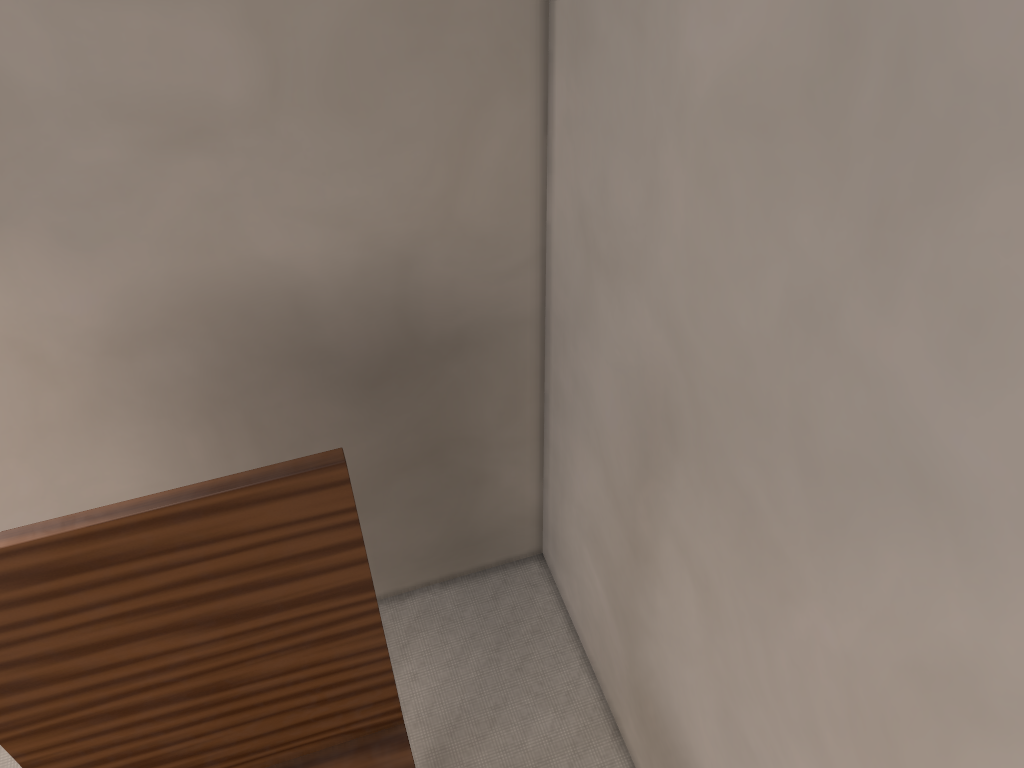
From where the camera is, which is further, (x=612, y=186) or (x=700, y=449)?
(x=612, y=186)

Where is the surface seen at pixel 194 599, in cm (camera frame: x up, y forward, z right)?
(-33.1, 134.0, -48.8)

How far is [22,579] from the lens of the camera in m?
1.198

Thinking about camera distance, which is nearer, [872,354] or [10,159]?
[872,354]

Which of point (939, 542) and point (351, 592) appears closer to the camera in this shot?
point (939, 542)

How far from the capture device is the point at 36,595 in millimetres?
1226

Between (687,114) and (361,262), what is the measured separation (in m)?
0.903

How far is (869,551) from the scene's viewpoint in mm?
1069

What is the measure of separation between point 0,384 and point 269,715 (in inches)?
35.74

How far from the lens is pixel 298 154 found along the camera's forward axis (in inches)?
67.70

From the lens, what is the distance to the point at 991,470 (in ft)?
2.752

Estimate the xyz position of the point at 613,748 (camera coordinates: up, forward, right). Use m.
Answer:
(-1.016, 2.431, 0.283)

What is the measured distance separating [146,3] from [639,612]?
1.586 metres

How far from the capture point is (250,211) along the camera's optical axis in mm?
1767

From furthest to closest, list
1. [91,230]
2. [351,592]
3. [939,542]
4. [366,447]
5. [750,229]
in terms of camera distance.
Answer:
[366,447], [91,230], [351,592], [750,229], [939,542]

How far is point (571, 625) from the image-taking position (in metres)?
2.712

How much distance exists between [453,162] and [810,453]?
3.378 ft

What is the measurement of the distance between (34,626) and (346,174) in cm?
99.9

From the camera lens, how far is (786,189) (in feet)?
3.477

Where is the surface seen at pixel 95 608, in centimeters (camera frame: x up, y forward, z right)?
(-33.0, 128.3, -61.3)

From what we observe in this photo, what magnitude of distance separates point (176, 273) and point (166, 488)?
645 millimetres

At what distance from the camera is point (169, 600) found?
132.3cm

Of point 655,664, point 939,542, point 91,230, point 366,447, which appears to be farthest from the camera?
point 366,447
